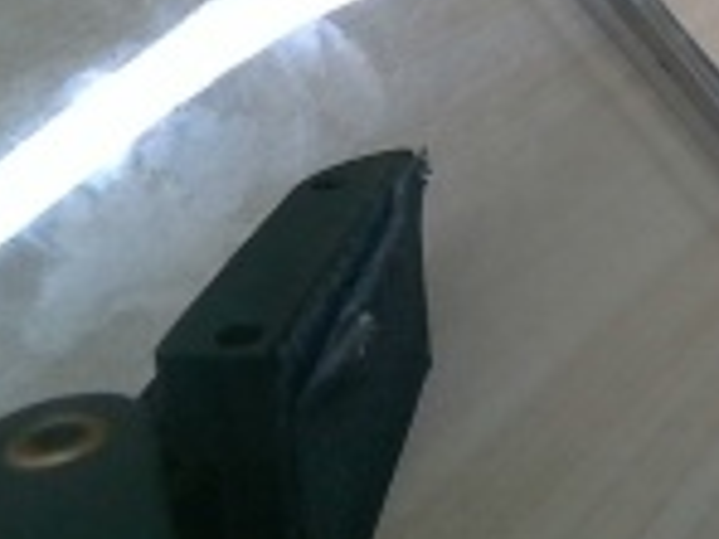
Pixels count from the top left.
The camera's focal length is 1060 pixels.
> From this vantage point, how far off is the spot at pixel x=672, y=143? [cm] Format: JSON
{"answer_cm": 15.1}
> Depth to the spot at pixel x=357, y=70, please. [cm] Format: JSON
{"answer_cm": 14.3}
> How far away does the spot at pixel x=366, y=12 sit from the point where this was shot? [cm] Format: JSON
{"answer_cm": 14.5}
